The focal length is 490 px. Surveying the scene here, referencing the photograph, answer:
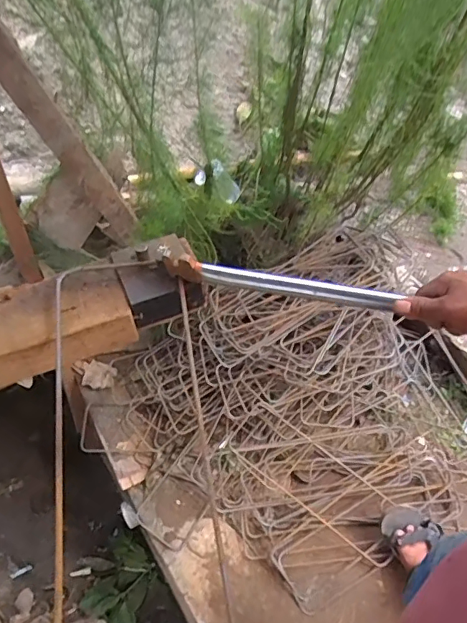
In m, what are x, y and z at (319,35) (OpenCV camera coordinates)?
(0.187, -0.601, 1.076)

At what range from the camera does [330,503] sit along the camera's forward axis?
4.144 ft

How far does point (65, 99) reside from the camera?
133.6 centimetres

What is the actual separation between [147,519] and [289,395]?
1.597 ft

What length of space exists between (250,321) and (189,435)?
35.6 cm

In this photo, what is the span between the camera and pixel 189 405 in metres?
1.35

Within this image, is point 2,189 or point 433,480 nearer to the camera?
point 2,189

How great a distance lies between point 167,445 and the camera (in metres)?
1.35

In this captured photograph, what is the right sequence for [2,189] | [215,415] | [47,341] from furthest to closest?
[215,415] > [2,189] > [47,341]

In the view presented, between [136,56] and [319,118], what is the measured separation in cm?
79.2

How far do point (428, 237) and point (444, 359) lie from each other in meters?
0.54

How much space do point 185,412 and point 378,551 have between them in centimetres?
59.0

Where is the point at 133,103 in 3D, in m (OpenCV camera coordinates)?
(-0.201, -0.417, 0.990)

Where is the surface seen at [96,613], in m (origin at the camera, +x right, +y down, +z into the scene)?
(-0.426, 0.941, 1.539)

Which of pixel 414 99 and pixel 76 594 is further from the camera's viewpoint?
pixel 76 594

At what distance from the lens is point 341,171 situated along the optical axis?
1.41 metres

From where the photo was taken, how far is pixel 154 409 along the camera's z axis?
4.553ft

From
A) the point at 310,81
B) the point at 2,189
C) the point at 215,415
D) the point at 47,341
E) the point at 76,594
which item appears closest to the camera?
the point at 47,341

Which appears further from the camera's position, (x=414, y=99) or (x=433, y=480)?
(x=433, y=480)

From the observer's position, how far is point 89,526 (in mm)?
1724

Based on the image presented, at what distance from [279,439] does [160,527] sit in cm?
37.7

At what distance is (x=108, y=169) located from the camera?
1.06 m

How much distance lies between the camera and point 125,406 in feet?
4.61
